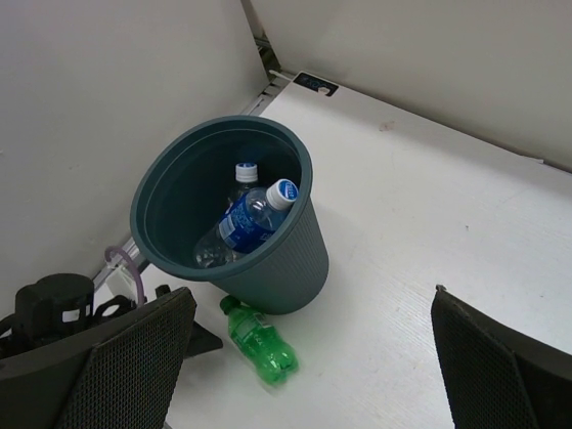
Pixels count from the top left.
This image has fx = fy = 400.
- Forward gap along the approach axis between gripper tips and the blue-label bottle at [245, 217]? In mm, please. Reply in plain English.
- Measured along the approach axis, the fingertips are short of the blue-label bottle at [245, 217] by 243 mm.
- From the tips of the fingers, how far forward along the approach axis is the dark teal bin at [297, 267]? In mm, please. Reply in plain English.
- Depth-wise, along the approach, the dark teal bin at [297, 267] lies in front of the fingers by 241 mm.
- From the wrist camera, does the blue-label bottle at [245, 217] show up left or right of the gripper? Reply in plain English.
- For alignment with the blue-label bottle at [245, 217], the direction of travel is left.
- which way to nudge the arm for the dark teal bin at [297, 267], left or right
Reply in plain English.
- To reach the dark teal bin at [297, 267], the hand has to go left.
